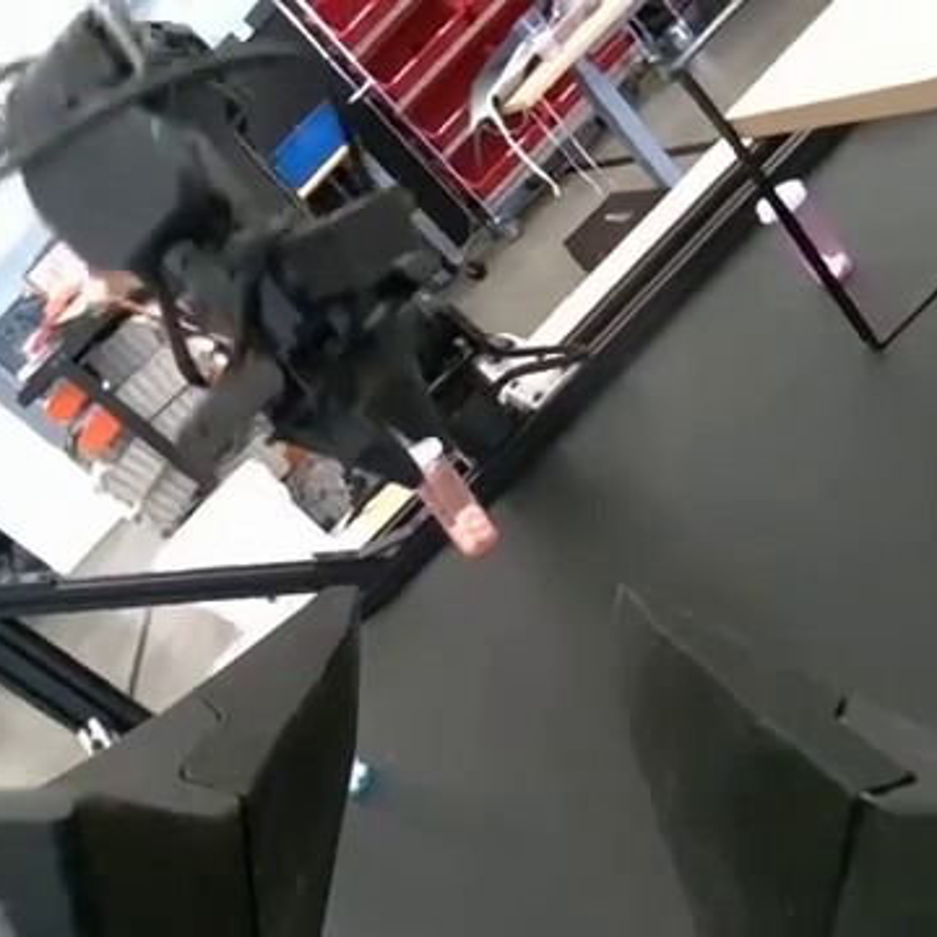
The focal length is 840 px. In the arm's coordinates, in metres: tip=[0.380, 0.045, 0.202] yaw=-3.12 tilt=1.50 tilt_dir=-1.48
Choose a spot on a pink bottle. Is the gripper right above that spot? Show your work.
Pink bottle: pixel (456, 508)
Going straight down, the gripper lands: right of the image
Offset right in the image ≈ -0.086 m
Offset up in the image ≈ 0.279 m
Image right, in the arm's axes = (cos(yaw), sin(yaw)) = (cos(-3.12), sin(-3.12)) = (-1.000, -0.022)
Image up, in the arm's axes = (-sin(yaw), cos(yaw)) = (0.022, -1.000)
Move = offset right · image right + offset up · image up = -0.086 · (-1.000, -0.022) + 0.279 · (0.022, -1.000) = (0.092, -0.277) m
New position = tip + move = (0.380, 0.045) + (0.092, -0.277) = (0.472, -0.232) m
Distance to move = √(0.092² + (-0.277)²) = 0.292 m
Lined up (within 0.02 m)? 0.292 ≥ 0.02, so no
